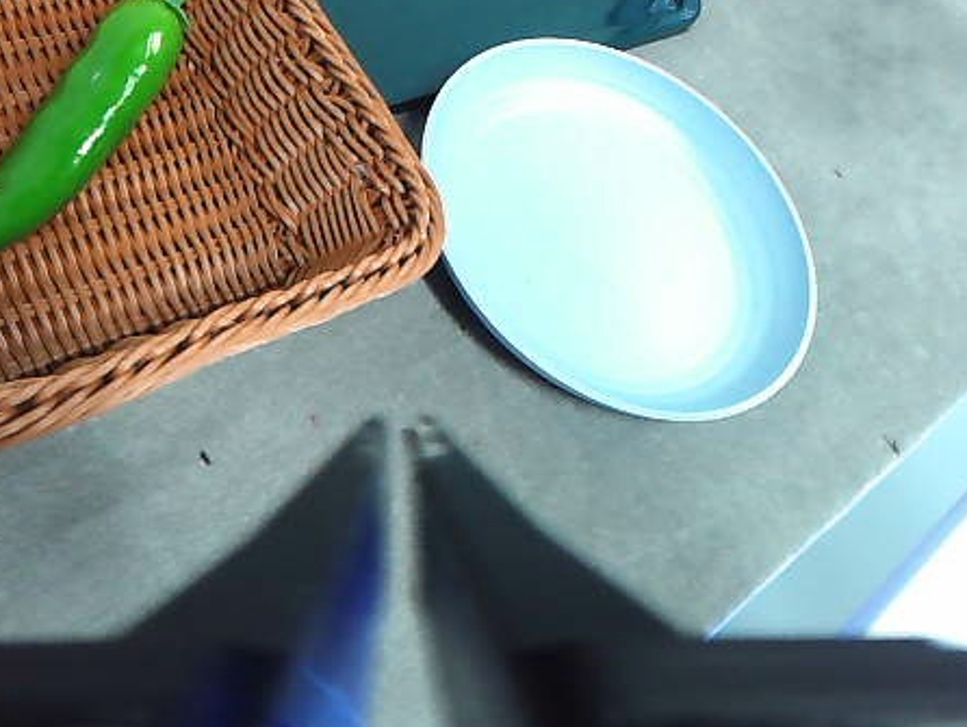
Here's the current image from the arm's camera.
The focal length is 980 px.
| end effector tip to the pepper at 48,137 distance (cm) | 26.2 |
